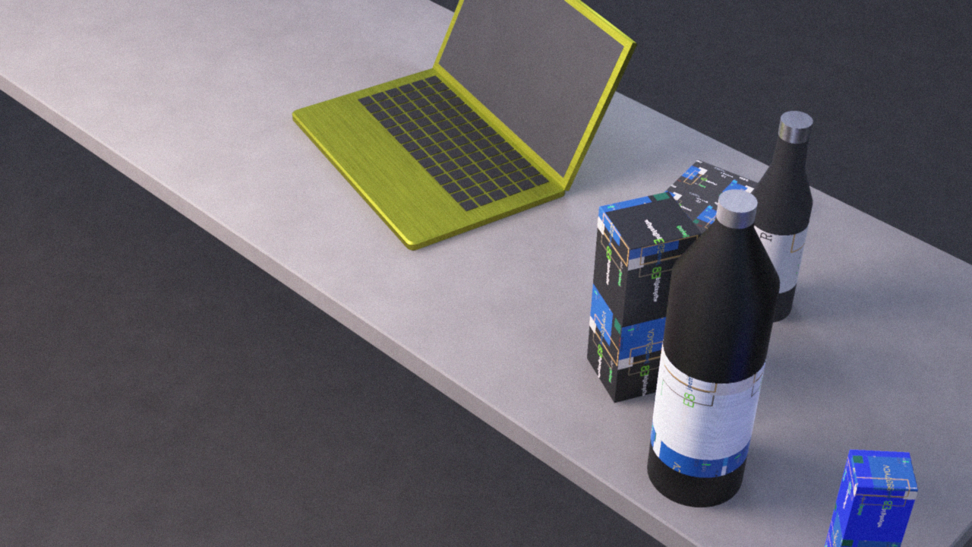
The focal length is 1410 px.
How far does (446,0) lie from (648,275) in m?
2.143

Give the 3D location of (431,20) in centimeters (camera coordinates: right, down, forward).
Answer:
(-7.4, -34.5, 192.6)

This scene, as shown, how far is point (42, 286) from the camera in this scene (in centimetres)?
249.8

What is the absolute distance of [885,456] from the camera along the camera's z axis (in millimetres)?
1094

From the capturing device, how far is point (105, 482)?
2.151 metres

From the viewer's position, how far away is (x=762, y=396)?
1377mm

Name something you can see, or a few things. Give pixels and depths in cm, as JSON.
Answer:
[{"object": "box", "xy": [634, 290], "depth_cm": 127.9}, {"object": "laptop", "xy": [478, 118], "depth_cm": 172.1}]

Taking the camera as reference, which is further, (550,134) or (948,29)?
(948,29)

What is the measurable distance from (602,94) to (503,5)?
214 mm

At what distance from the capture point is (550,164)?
1632 millimetres

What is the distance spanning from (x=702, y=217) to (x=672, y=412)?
0.402 m

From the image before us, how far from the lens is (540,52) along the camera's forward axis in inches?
65.04

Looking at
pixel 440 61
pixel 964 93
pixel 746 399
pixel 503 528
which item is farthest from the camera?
pixel 964 93

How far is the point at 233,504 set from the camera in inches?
83.50

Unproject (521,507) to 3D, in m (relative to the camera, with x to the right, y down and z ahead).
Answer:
(0.053, 0.352, 2.123)

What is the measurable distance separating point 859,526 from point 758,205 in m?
0.387

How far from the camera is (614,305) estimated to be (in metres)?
1.309
